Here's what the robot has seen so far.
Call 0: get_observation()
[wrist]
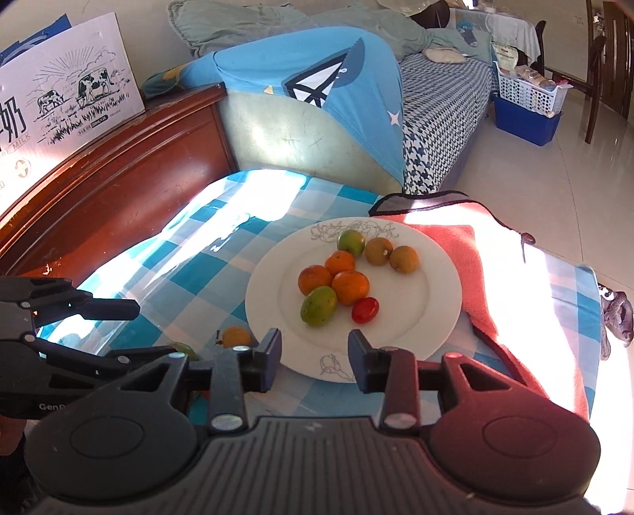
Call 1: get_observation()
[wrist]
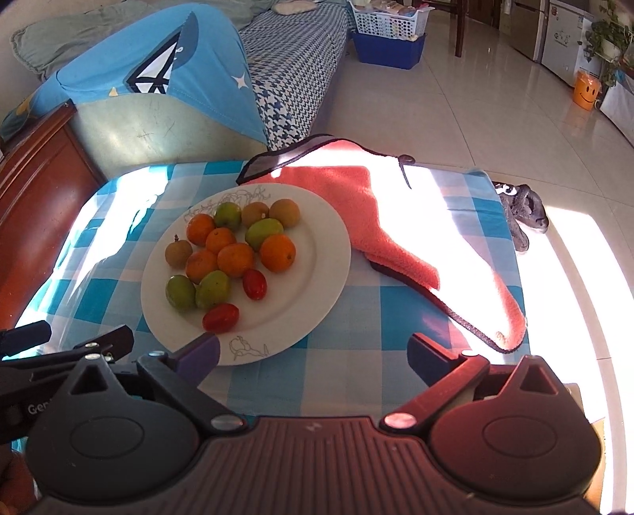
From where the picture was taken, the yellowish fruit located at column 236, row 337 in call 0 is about 24 cm away.
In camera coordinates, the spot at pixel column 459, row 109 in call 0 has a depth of 71 cm.
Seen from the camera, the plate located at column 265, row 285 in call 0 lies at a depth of 29 cm.
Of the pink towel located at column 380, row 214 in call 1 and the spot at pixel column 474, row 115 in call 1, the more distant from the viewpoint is the spot at pixel column 474, row 115 in call 1.
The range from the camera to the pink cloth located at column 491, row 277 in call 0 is 24 cm.
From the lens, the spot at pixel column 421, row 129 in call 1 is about 95 cm away.
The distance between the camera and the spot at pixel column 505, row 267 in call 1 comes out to 24 cm.
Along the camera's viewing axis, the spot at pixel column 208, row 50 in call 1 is 26 cm out.
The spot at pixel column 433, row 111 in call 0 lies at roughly 56 cm from the camera.
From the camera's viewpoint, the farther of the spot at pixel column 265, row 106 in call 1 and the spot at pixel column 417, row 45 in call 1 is the spot at pixel column 417, row 45 in call 1.
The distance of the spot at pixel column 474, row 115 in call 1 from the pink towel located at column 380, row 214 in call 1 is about 114 cm.
